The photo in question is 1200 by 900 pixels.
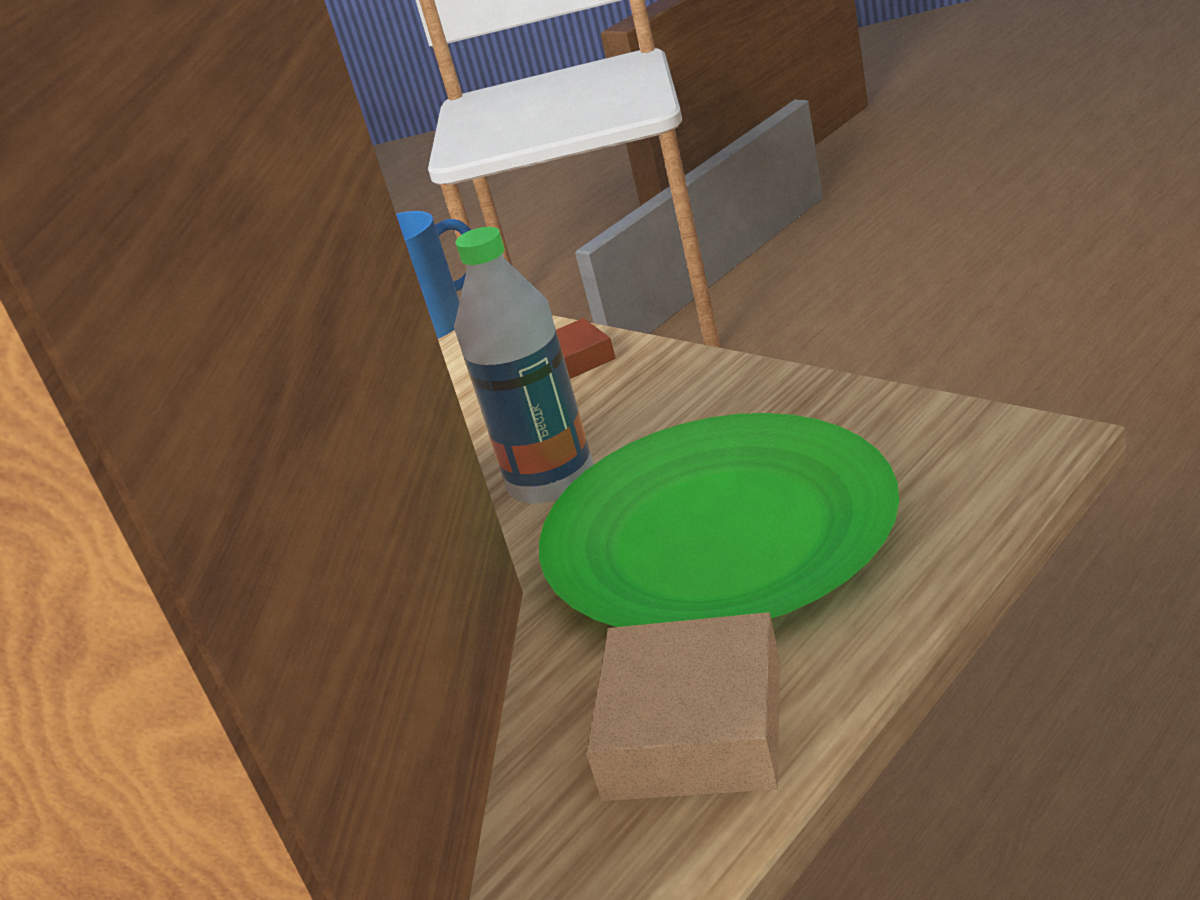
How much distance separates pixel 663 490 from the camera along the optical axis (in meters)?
0.938

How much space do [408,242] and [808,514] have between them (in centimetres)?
48.8

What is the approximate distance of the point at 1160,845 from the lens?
139.2 cm

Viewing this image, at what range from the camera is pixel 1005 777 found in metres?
1.512

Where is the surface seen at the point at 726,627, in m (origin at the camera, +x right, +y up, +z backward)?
(0.070, -0.099, -0.750)

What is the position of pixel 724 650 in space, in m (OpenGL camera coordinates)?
(0.068, -0.109, -0.734)

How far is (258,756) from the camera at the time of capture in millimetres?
483

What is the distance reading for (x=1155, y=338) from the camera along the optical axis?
218.3 centimetres

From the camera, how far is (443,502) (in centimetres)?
74.4

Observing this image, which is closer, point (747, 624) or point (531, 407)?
point (747, 624)

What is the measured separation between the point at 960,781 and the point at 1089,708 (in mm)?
184

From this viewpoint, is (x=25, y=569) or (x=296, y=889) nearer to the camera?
(x=25, y=569)

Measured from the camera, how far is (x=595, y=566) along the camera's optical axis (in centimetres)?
87.3

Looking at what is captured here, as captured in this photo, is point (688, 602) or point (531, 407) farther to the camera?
point (531, 407)

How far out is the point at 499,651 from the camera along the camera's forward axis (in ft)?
2.647

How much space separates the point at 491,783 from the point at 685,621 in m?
0.140

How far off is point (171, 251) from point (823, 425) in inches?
21.73
